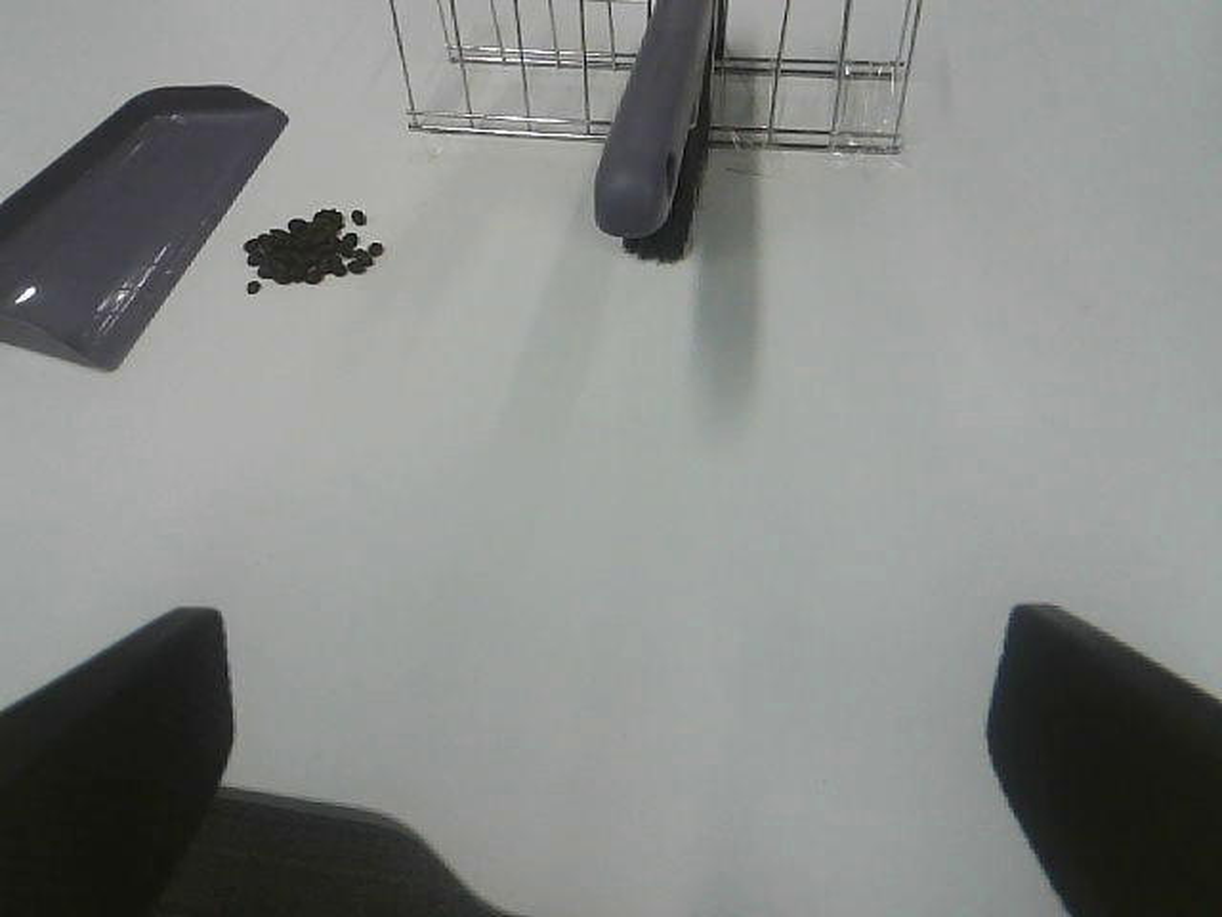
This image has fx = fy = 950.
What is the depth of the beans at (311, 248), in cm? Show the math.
Physical size ~ 6.1 cm
Endpoints: (247, 263), (360, 237)
Size in the image = sqrt((360 - 247)**2 + (263 - 237)**2) = 116 px
Distance from the camera = focal length * physical size / size in the image = 950 * 6.1 / 116 = 50.0 cm
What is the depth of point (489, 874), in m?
0.319
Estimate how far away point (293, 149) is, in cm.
57.5
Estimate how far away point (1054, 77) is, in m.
0.597
